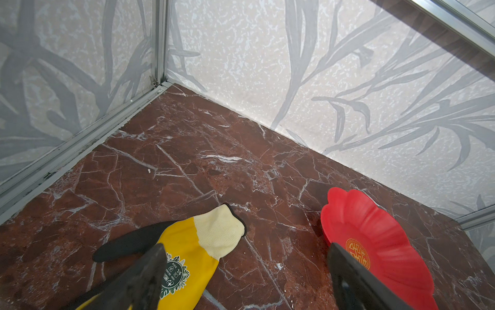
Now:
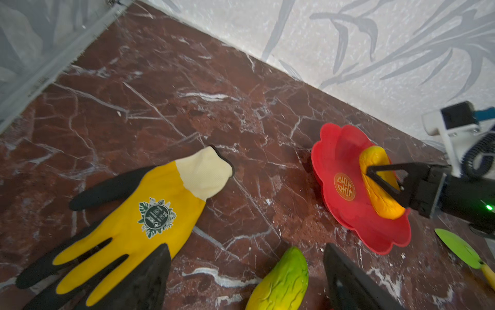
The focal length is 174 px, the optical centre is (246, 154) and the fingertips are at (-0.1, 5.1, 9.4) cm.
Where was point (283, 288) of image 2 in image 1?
out of view
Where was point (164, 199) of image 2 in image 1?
[179, 256]
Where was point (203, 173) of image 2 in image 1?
[218, 231]
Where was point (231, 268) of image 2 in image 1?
out of view
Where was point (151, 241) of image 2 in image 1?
[163, 301]
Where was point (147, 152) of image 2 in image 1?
[168, 207]
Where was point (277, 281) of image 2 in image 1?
out of view
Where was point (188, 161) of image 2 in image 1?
[204, 217]
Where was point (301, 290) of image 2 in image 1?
out of view
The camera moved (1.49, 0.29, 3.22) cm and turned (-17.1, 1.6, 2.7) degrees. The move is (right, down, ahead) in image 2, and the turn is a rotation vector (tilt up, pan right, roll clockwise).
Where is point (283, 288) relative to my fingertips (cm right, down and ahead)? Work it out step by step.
Same point in image 1: out of view, so can't triangulate
Estimated depth ≈ 22.1 cm
Right of the camera ≈ 4.7 cm
Down from the camera ≈ 15.9 cm
Offset = (right, down, depth) - fingertips = (4.7, 15.9, 22.1) - (-0.1, 5.1, 9.4) = (4.8, 10.8, 12.7) cm
If I closed now, would that point be between the fingertips? no
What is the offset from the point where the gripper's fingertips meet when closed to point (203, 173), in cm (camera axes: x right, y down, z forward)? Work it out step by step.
Same point in image 1: (218, 231)
Lens distortion: small, but non-square pixels can throw off triangulation
Estimated depth ≈ 25.7 cm
Right of the camera = (x - centre x) * depth / focal length = (203 - 246) * 25.7 / 174 = -6.4 cm
Down from the camera = (y - centre y) * depth / focal length = (173 - 154) * 25.7 / 174 = 2.8 cm
Offset = (right, down, depth) - fingertips = (-6.4, 2.8, 25.7) - (-0.1, 5.1, 9.4) = (-6.3, -2.3, 16.3) cm
If I closed now, would that point be between the fingertips? no
